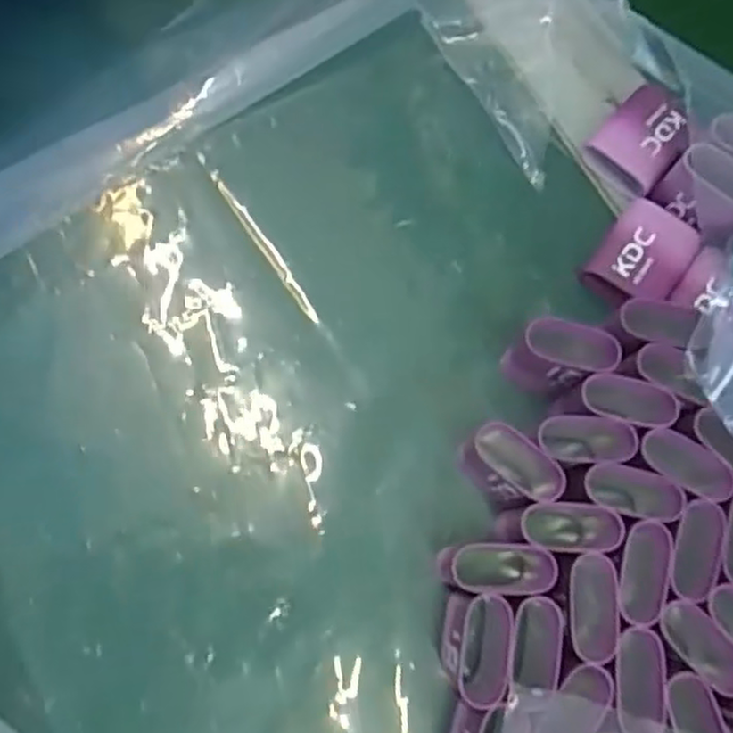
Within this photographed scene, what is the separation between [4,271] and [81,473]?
9.0cm

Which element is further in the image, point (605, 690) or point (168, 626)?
point (168, 626)

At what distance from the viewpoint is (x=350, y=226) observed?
33.6 centimetres

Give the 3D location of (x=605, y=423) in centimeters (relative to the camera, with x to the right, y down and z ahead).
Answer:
(8.4, 2.0, 24.9)

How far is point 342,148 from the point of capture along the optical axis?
12.70 inches

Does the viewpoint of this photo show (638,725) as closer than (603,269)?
Yes

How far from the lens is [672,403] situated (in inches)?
10.15

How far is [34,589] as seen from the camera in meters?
0.265

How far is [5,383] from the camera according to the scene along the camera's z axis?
0.286 metres

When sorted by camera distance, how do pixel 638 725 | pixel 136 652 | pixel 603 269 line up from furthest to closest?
pixel 603 269, pixel 136 652, pixel 638 725

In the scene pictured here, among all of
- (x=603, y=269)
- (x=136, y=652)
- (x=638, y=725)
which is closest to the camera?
(x=638, y=725)

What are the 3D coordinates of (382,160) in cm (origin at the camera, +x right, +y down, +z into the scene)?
(0.8, -9.4, 32.4)

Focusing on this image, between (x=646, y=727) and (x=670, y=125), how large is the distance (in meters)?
0.237

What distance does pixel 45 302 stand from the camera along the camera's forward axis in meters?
0.294

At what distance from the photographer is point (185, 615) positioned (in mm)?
267

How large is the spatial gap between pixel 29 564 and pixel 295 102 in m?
0.218

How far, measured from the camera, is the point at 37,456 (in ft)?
0.915

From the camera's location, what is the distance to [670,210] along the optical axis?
0.297 metres

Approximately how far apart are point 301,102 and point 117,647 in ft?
0.769

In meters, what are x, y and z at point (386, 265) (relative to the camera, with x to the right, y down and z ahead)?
(0.010, -0.048, 0.340)

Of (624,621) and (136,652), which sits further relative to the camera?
(136,652)

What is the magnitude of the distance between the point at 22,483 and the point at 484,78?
0.252 meters

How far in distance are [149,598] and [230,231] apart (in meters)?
0.152
